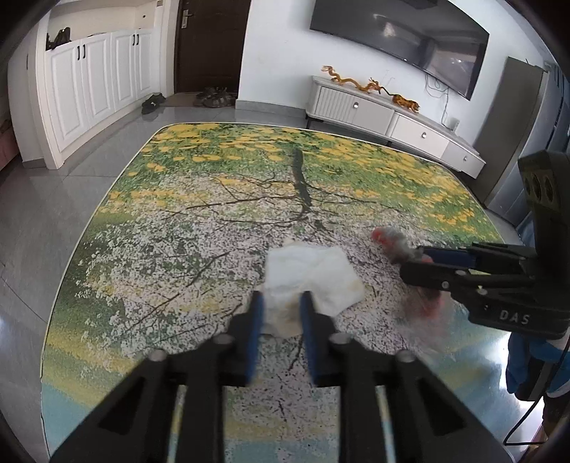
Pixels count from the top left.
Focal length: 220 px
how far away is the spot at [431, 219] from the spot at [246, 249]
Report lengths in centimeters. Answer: 22.6cm
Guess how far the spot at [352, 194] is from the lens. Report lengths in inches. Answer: 8.8in
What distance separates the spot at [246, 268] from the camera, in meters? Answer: 0.145m
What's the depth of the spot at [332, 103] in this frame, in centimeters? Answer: 129.6cm
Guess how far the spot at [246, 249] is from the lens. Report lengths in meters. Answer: 0.156m
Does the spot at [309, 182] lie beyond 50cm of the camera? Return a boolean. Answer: false
